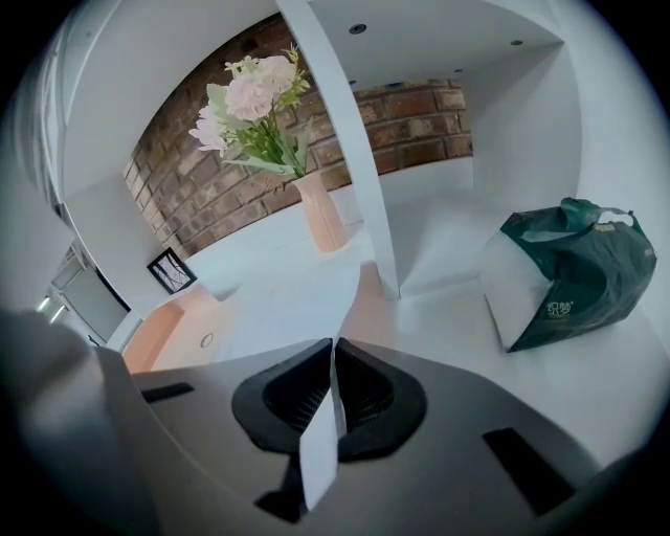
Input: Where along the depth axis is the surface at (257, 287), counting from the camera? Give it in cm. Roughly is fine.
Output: 27 cm
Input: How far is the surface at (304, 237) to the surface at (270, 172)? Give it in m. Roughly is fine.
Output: 0.20 m
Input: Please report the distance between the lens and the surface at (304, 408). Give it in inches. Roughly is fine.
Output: 3 in
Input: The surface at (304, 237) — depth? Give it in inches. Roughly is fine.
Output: 14 in
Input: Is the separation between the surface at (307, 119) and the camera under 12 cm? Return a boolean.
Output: false
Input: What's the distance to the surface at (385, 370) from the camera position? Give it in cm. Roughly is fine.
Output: 7 cm
